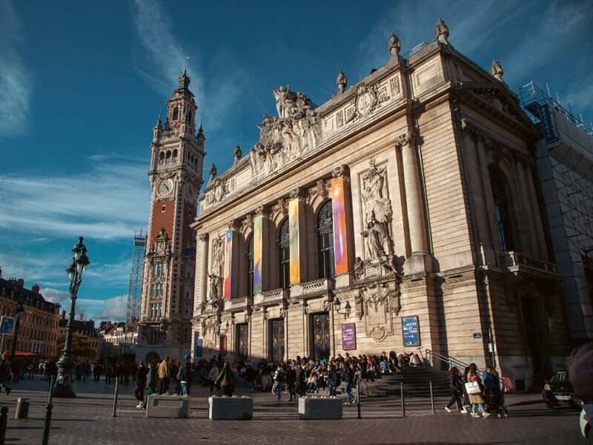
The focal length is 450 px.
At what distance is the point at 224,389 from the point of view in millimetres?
15961

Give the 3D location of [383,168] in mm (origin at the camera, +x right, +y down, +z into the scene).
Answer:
(5502, -3395, 28734)

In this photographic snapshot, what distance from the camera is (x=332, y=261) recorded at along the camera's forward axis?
1287 inches

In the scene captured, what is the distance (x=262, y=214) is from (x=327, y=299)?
11424 millimetres

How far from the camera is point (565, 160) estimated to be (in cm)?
3250

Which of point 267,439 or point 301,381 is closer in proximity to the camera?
point 267,439

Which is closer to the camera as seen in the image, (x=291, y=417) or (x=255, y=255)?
(x=291, y=417)

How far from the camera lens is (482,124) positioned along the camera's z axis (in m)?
28.1

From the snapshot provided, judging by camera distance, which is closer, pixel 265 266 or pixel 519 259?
pixel 519 259

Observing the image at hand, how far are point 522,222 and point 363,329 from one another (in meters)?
12.3

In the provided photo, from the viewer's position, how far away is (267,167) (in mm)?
39406

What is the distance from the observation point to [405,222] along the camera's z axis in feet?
87.5

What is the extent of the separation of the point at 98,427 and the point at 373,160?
73.4ft

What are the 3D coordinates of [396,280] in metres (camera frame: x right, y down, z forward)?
(5.65, 3.27, 25.58)

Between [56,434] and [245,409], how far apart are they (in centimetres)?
542

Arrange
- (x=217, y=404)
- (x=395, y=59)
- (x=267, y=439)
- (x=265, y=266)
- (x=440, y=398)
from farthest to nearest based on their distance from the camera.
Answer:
(x=265, y=266), (x=395, y=59), (x=440, y=398), (x=217, y=404), (x=267, y=439)

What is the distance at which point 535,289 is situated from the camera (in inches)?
1006

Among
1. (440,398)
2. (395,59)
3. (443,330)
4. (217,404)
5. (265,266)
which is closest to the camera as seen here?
(217,404)

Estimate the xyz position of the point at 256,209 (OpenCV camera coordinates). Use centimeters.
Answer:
(-342, -112, 3925)

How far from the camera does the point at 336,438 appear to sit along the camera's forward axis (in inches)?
399

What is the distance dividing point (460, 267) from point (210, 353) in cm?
2554

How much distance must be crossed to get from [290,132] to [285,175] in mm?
3583

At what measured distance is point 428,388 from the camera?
20.5 m
